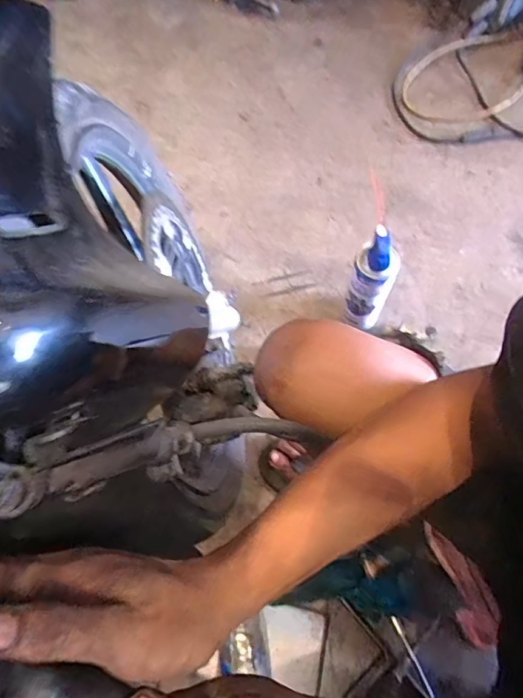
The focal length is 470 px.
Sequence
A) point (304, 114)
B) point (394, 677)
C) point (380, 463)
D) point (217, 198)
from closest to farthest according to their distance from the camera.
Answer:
point (380, 463), point (394, 677), point (217, 198), point (304, 114)

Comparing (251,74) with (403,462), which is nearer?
(403,462)

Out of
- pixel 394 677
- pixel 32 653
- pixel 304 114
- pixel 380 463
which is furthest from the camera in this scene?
pixel 304 114

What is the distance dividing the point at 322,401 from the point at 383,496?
0.287ft

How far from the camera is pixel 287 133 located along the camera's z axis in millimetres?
1132

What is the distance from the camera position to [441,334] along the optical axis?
2.875 ft

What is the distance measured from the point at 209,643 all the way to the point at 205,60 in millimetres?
1383

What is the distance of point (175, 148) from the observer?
1133 millimetres

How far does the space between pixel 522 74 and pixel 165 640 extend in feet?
4.38

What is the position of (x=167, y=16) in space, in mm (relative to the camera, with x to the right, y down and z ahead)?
(-270, -950, 1335)

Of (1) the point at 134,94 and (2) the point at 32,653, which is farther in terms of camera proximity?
(1) the point at 134,94

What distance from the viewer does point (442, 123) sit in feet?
3.52

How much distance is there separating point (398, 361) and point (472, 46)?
1.07 metres

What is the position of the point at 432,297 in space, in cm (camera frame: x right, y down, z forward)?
(33.2, -9.9, 90.5)

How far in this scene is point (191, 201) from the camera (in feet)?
3.47

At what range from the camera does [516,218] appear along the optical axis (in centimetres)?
95.6

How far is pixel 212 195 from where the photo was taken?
41.39 inches

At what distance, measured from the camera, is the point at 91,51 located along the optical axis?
132.5 centimetres

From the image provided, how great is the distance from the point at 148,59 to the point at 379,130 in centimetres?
67.7

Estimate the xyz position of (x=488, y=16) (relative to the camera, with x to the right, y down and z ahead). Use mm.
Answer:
(573, -841, 1181)

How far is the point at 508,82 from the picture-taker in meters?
1.12

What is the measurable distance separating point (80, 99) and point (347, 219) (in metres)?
0.66

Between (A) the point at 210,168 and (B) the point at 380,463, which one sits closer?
(B) the point at 380,463
